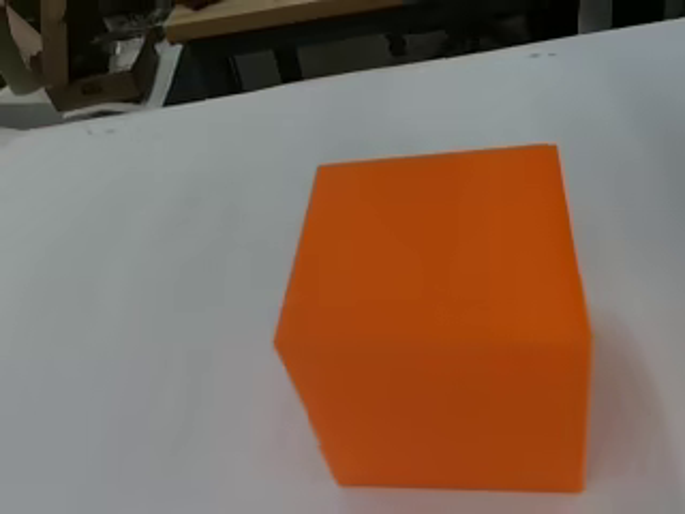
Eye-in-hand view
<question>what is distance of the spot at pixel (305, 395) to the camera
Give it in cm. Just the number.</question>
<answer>26.9</answer>
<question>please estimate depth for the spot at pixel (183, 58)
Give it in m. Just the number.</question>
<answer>1.565</answer>
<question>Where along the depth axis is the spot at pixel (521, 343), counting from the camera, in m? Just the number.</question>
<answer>0.231</answer>
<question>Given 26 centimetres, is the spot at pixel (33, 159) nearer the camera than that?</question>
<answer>nope</answer>
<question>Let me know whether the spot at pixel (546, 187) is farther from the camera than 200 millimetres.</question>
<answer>yep</answer>
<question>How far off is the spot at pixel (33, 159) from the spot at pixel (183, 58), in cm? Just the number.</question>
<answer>102.4</answer>
